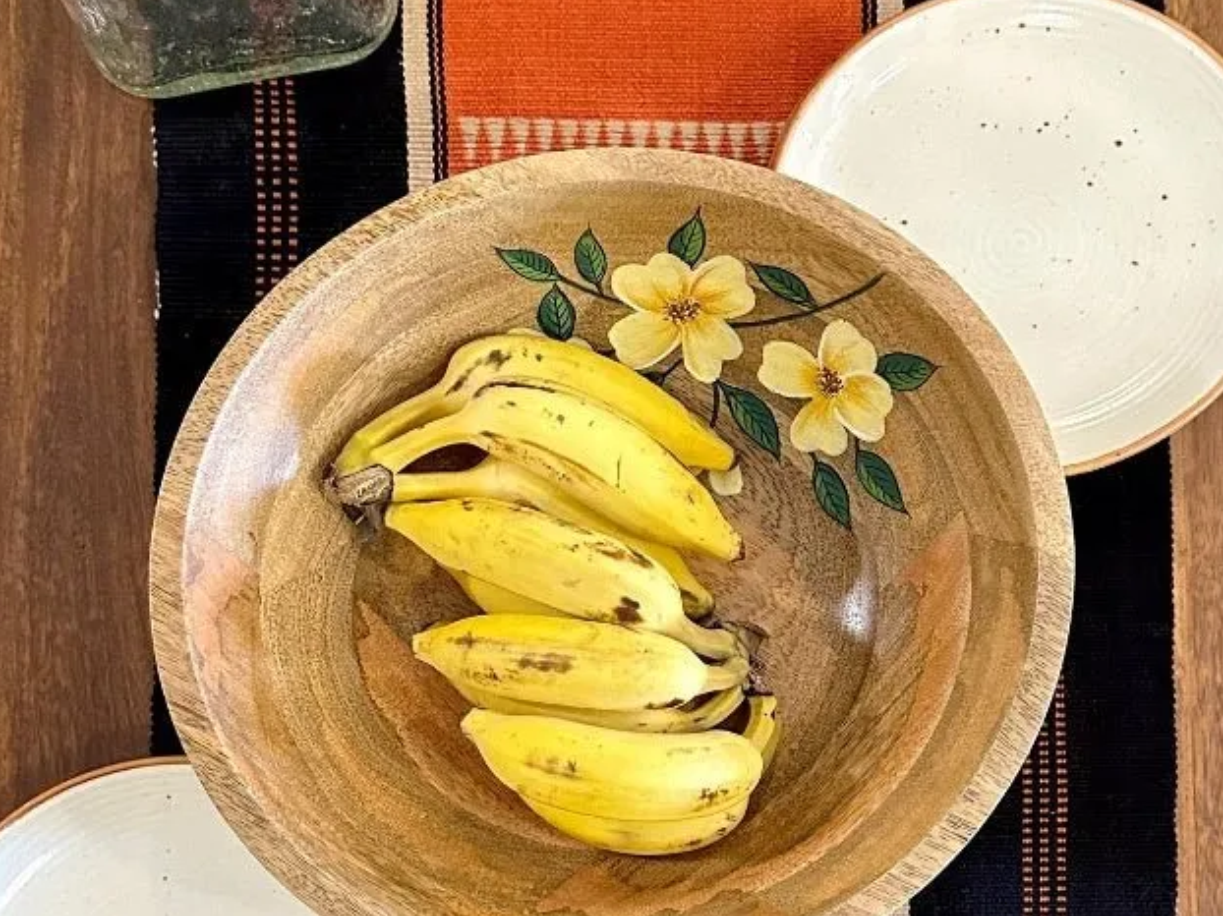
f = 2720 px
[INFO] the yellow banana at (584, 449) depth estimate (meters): 0.88
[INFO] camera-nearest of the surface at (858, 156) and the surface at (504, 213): surface at (504, 213)
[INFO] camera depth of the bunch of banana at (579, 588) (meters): 0.88
